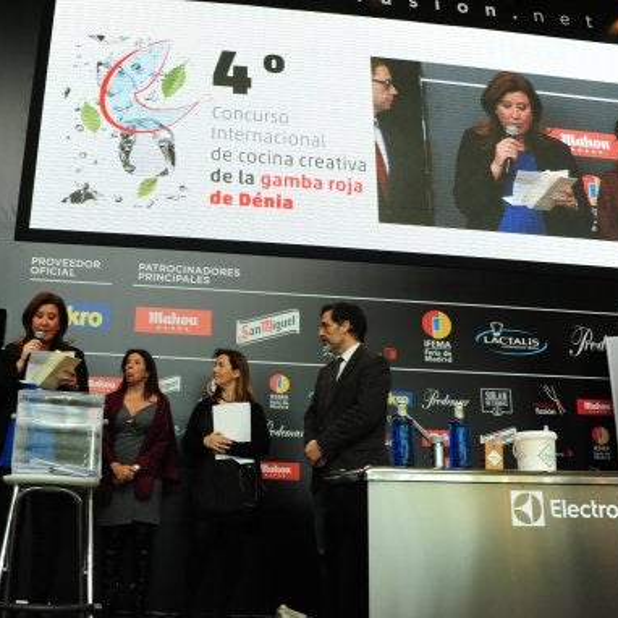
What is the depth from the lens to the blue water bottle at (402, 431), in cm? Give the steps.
Edges: (401, 403), (401, 466)
True span across the view ≈ 24.8 cm
Apparent span = 466 - 403 = 63 px
Focal length ≈ 810 px
Depth = focal length * true span / apparent span = 810 * 24.8 / 63 = 318.9 cm
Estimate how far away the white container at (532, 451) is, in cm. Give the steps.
Edges: (546, 425), (546, 471)
True span across the view ≈ 15.3 cm
Apparent span = 471 - 425 = 46 px
Depth = focal length * true span / apparent span = 810 * 15.3 / 46 = 269.4 cm
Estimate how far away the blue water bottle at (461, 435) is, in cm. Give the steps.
Edges: (459, 401), (459, 469)
True span across the view ≈ 26.8 cm
Apparent span = 469 - 401 = 68 px
Depth = focal length * true span / apparent span = 810 * 26.8 / 68 = 319.2 cm
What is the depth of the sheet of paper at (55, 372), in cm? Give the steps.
Edges: (26, 366), (78, 366)
True span across the view ≈ 19.6 cm
Apparent span = 78 - 26 = 52 px
Depth = focal length * true span / apparent span = 810 * 19.6 / 52 = 305.3 cm
